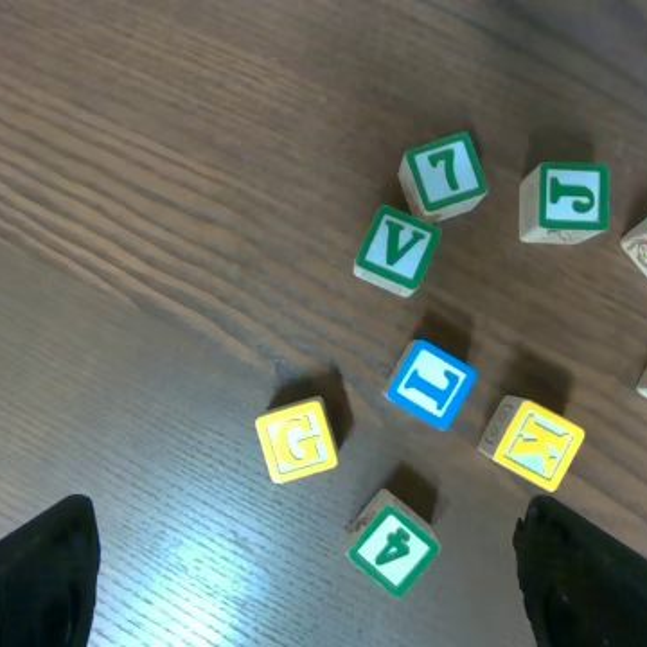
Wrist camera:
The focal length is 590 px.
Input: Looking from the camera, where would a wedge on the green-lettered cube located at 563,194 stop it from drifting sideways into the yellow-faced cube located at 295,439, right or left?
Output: left
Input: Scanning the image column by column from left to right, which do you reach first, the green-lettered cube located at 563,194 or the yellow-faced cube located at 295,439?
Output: the yellow-faced cube
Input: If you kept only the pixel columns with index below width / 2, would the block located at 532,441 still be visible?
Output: no
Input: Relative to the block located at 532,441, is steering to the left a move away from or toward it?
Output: away from
